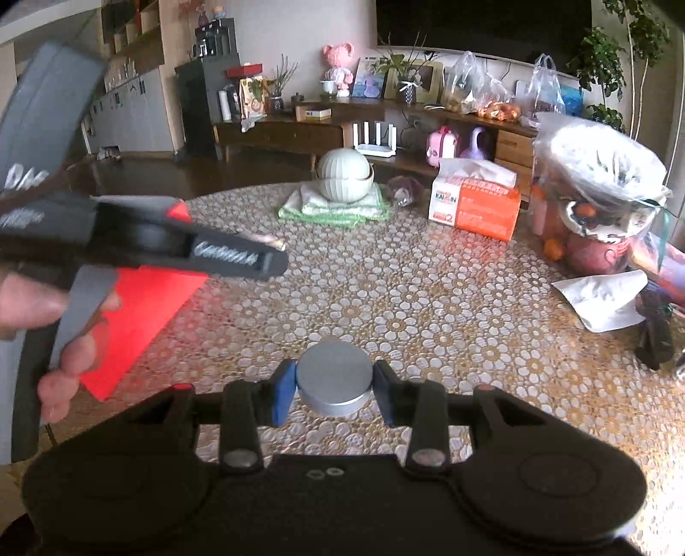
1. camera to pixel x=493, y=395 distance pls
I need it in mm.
It's 83 mm away.
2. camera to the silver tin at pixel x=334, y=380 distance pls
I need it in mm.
It's 135 mm away.
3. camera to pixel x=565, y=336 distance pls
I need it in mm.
It's 280 mm away.
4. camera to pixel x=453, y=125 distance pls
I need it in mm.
It's 1433 mm away.
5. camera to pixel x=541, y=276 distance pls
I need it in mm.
It's 356 mm away.
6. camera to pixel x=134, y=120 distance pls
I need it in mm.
It's 2627 mm away.
